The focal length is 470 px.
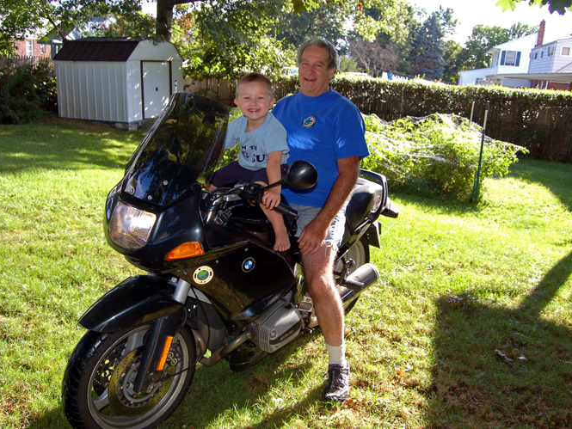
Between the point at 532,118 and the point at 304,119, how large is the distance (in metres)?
13.7

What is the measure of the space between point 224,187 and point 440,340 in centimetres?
235

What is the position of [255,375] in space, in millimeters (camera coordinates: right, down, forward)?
(-205, 1091, 3211)

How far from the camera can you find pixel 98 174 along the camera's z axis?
26.3 feet

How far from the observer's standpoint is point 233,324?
2.71 meters

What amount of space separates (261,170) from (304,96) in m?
0.74

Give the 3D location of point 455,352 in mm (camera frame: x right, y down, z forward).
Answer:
(1288, 1047, 3632)

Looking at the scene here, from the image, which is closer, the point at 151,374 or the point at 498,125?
the point at 151,374

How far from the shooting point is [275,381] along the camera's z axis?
3158mm

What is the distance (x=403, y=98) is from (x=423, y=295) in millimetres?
12804

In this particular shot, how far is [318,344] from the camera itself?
3645 mm

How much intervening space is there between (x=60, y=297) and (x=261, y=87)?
8.46 feet

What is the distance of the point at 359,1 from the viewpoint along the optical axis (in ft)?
56.8

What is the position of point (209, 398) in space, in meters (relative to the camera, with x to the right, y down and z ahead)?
(-0.48, 1.15, 2.95)

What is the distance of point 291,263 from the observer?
9.43 ft

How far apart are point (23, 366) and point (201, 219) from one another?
1776 mm

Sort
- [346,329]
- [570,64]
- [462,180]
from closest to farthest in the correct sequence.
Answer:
[346,329], [462,180], [570,64]

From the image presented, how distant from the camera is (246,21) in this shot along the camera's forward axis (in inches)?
629

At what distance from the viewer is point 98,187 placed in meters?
7.04

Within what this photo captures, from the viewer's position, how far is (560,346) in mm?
3787

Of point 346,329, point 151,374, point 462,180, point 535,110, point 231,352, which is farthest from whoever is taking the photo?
point 535,110

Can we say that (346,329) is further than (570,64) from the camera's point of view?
No

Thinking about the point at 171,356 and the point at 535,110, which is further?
the point at 535,110
